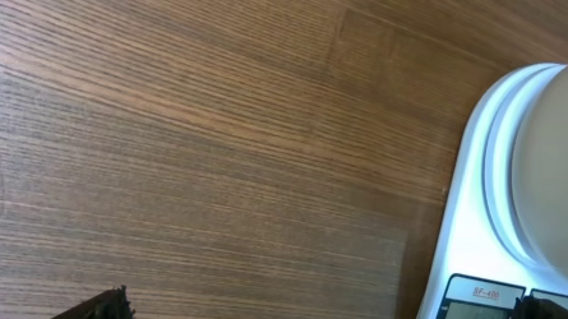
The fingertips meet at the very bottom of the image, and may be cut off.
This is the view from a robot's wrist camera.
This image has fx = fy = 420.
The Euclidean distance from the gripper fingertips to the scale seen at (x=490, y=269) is 20.6 centimetres.
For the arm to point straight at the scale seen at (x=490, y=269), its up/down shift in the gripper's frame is 10.6 centimetres down.
